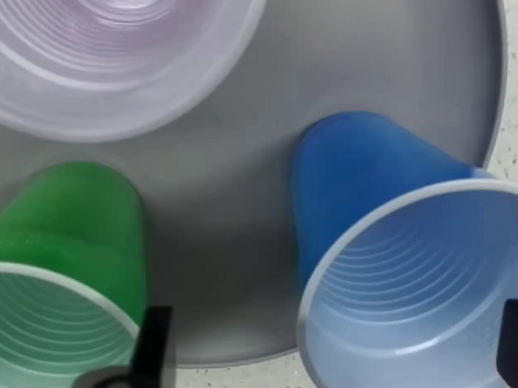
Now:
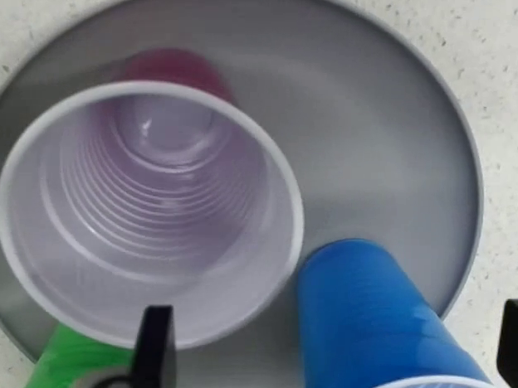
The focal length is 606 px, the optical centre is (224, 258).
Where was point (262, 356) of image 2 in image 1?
[254, 276]
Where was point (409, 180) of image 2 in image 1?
[416, 27]
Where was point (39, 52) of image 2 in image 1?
out of view
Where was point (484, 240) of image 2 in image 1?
[509, 110]
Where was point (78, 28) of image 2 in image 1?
out of view
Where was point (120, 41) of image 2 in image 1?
out of view
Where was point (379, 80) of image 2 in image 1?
out of view
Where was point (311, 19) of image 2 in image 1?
out of view
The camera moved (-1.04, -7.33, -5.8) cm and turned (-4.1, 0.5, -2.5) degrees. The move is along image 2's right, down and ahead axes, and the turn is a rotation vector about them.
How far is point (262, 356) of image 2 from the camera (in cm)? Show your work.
Same point in image 1: (254, 276)
Lens distortion: small
Without the rotation = (254, 276) rotated by (4.1, -0.5, 2.5) degrees = (249, 234)
Parallax in y = 234 - 356 = -122 px
Pixels from centre = 234 - 258 = -24 px
Depth = (focal length · move down - pixels from centre · move ahead) / parallax = (606 · (-7.33) - (-24) · (-5.8)) / (-122) = (-4441.98 - 139.2) / (-122) = -4581.18 / (-122) = 37.6 cm
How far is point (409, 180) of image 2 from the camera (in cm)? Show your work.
Same point in image 1: (416, 27)
Lens distortion: small
Without the rotation = (416, 27) rotated by (4.1, -0.5, 2.5) degrees = (427, -15)
Parallax in y = -15 - 180 = -195 px
Pixels from centre = -15 - 258 = -273 px
Depth = (focal length · move down - pixels from centre · move ahead) / parallax = (606 · (-7.33) - (-273) · (-5.8)) / (-195) = (-4441.98 - 1583.4) / (-195) = -6025.38 / (-195) = 30.9 cm
